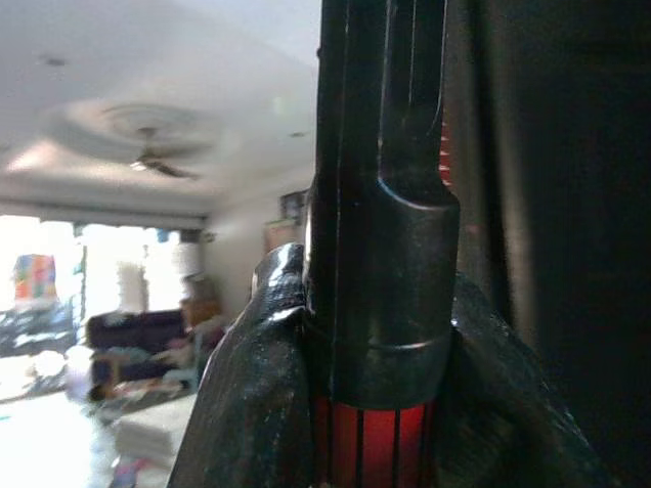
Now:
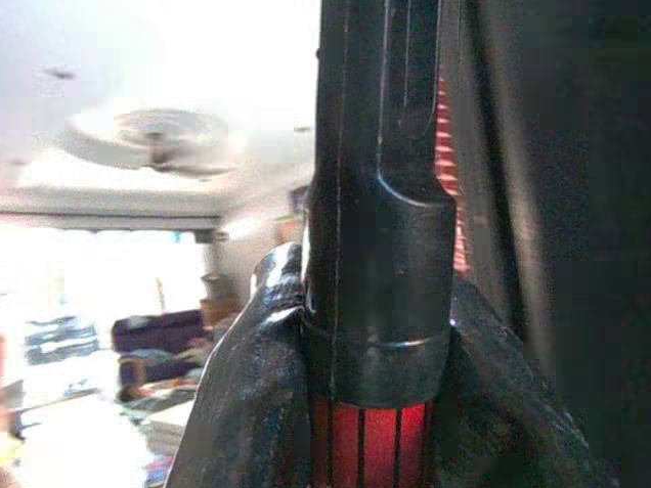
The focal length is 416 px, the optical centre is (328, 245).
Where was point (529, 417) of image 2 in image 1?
on the gripper
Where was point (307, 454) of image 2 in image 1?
on the gripper
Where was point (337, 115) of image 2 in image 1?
on the gripper
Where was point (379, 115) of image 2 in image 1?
on the gripper
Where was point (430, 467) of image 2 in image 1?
on the gripper
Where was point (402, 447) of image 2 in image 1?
on the gripper
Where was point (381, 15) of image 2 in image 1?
on the gripper
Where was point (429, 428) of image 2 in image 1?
on the gripper
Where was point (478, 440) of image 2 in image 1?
on the gripper
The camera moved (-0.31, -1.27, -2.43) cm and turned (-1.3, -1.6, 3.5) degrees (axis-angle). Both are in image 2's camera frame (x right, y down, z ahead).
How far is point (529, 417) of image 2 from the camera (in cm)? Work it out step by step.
Same point in image 1: it moves with the camera, so can't triangulate
Depth ≈ 5.4 cm
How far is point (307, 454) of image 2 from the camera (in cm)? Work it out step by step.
Same point in image 1: it moves with the camera, so can't triangulate
Depth ≈ 6.0 cm
